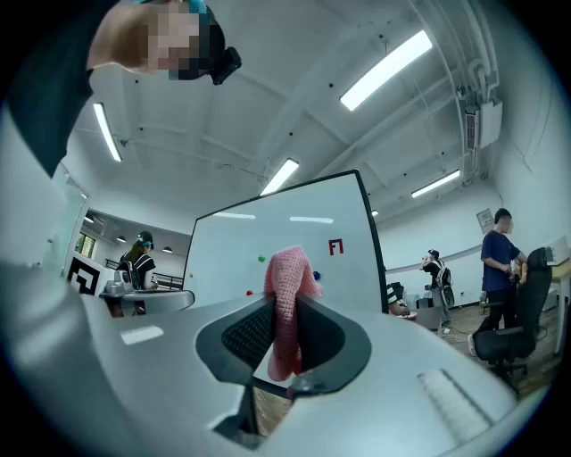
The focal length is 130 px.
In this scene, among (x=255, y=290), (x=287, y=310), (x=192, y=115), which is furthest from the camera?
(x=192, y=115)

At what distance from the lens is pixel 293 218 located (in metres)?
0.596

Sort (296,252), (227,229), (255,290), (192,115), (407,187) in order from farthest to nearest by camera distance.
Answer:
1. (407,187)
2. (192,115)
3. (227,229)
4. (255,290)
5. (296,252)

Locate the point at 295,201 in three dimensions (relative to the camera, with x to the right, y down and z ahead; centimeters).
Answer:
(4.5, -11.6, 62.3)

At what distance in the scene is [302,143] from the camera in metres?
2.381

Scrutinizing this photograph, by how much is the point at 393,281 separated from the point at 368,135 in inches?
152.26

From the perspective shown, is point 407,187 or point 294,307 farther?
point 407,187

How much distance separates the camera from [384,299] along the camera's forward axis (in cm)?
33.5

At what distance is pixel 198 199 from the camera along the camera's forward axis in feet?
11.127

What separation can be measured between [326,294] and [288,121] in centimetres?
257.0

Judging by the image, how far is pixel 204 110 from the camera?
1.751 meters

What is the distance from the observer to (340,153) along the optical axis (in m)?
2.442

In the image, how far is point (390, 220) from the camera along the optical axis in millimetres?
3649

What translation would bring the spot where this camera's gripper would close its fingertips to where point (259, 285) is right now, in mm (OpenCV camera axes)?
(-109, 202, 444)

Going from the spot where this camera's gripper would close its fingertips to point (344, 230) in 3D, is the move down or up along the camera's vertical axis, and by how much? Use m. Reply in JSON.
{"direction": "up", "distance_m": 0.036}

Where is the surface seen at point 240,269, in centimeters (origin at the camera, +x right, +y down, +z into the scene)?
(-22.3, 21.1, 62.8)

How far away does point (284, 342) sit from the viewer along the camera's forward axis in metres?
0.084

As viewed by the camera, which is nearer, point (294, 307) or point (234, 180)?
point (294, 307)

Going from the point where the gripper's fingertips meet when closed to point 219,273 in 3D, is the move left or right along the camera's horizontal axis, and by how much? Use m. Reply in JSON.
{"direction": "left", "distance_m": 0.365}

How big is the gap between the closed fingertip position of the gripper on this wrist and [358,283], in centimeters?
39.8

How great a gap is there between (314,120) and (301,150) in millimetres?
659

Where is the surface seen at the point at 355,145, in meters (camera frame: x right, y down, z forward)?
(1.219, -1.407, 2.023)

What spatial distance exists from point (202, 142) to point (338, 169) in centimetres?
295.1

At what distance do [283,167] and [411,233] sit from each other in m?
3.965

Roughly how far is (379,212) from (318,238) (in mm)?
4188

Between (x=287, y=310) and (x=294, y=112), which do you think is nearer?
(x=287, y=310)

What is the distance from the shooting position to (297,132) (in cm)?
219.1
